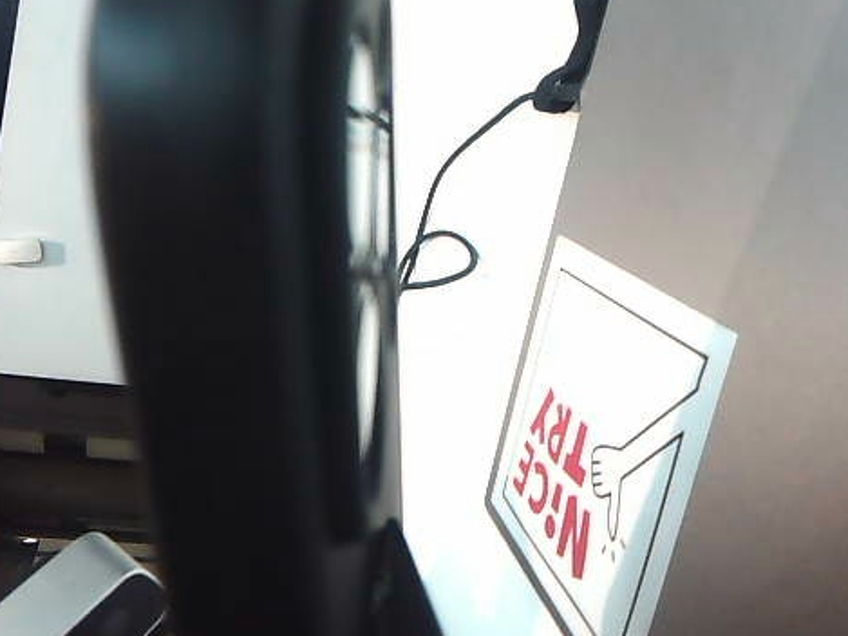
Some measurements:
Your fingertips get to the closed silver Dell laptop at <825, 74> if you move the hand 9 cm to the right, 2 cm up and 9 cm forward.
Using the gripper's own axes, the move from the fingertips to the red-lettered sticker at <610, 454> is 6 cm to the right, 7 cm down and 9 cm forward.
